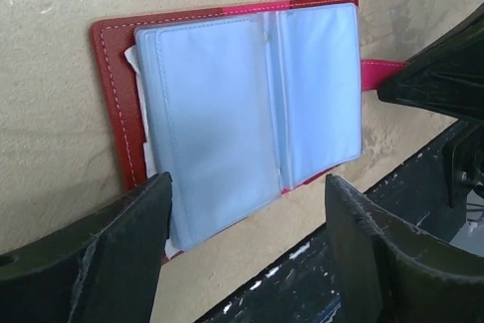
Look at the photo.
Operator: gripper aperture needed for the card holder at (252,96) in cm? Return JSON.
Robot: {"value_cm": 9.1}
